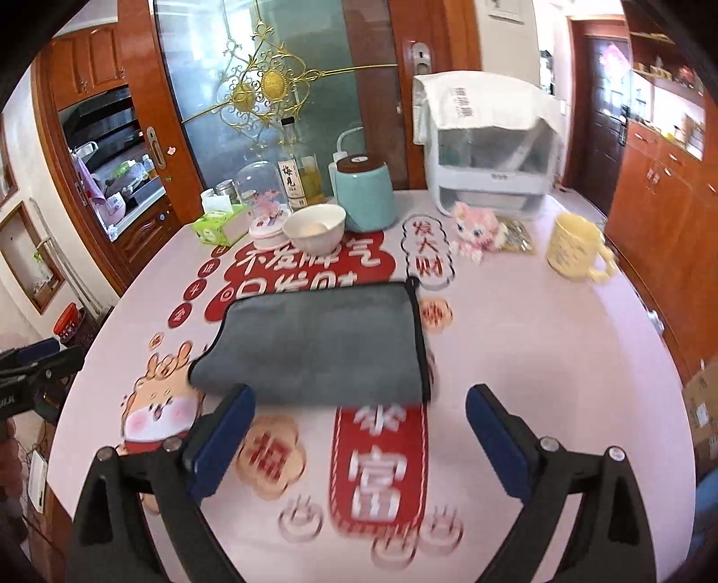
does the surface at x=260, y=105 sit closer to the lens than the surface at x=147, y=259 does
Answer:
yes
Estimate depth: the surface at x=437, y=363. Round it.
Answer:
12 in
Would you say the surface at x=225, y=155 lies more than 20 in from where the camera is?
Answer:
yes
From this vantage point, how far off is the surface at x=199, y=344? Round it.
Answer:
15 in
How far off is the surface at x=347, y=88 from whoever took this picture? Round it.
Answer:
19 in
So how far is the surface at x=437, y=363 from the surface at x=199, y=344? Round it.
Answer:
14 in
